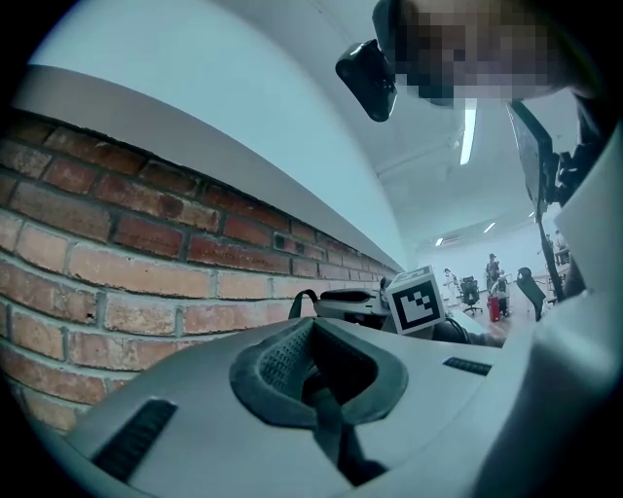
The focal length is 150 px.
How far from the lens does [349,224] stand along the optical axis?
41.8cm

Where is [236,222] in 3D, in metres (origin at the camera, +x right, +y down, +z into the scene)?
(-0.157, -0.052, 0.282)

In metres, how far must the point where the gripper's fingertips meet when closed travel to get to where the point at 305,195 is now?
0.234

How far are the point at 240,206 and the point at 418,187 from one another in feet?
10.534

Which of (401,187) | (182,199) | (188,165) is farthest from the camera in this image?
(401,187)

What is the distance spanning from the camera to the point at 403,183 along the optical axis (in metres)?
2.304

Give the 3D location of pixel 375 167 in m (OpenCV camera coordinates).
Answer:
(0.923, -1.173, 1.917)

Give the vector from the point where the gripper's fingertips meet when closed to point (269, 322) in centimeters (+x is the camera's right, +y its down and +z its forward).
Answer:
(-9.9, 10.6, 17.5)

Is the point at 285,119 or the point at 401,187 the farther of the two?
the point at 401,187

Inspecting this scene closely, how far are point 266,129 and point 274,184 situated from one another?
0.326 ft

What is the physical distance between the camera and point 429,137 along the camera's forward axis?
5.262ft

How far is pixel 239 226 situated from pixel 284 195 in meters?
0.113

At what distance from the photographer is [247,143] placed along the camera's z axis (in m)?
0.171

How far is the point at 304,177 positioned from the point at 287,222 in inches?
6.36

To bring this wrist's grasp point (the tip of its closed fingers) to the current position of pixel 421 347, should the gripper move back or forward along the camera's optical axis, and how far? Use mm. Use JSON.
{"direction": "back", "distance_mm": 55}

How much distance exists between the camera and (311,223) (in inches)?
15.94

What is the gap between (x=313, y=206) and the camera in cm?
32.3

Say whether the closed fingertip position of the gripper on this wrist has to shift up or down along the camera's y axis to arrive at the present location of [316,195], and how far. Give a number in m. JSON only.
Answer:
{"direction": "up", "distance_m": 0.158}

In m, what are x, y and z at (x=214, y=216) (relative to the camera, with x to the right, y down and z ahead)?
(-0.185, -0.059, 0.247)

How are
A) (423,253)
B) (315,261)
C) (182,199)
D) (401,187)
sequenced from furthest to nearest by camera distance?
(423,253) > (401,187) > (315,261) > (182,199)

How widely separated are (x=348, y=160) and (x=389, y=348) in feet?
2.639

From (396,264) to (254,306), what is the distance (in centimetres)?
132.4

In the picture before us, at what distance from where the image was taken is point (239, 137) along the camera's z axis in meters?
0.161

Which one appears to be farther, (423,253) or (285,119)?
(423,253)

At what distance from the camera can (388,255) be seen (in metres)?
0.870

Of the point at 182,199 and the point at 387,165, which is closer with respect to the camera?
the point at 182,199

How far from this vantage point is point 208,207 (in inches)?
9.45
